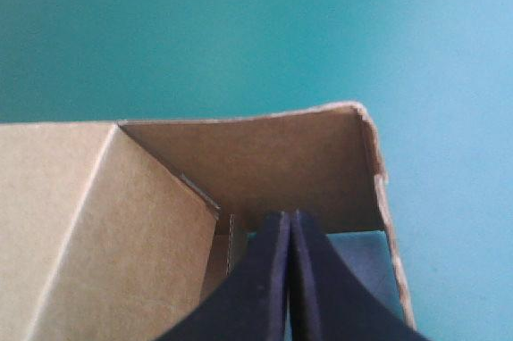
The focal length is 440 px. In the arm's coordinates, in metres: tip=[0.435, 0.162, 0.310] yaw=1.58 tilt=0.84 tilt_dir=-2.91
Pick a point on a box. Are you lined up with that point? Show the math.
Box: at (184, 199)
Where the gripper would land if lowered vertically: (356, 304)
Error right in the picture ≈ -0.081 m
Error up in the picture ≈ 0.045 m
Picture right, in the arm's axes = (cos(yaw), sin(yaw)) = (cos(1.58), sin(1.58)) = (-0.009, 1.000)
Picture up, in the arm's axes = (-sin(yaw), cos(yaw)) = (-1.000, -0.009)
Move = error right × picture right + error up × picture up = -0.081 × (-0.009, 1.000) + 0.045 × (-1.000, -0.009) = (-0.044, -0.081) m
Goal = tip + move = (0.435, 0.162) + (-0.044, -0.081) = (0.391, 0.081) m
Distance to move = √((-0.044)² + (-0.081)²) = 0.092 m
Lined up (within 0.02 m)? 0.092 ≥ 0.02, so no
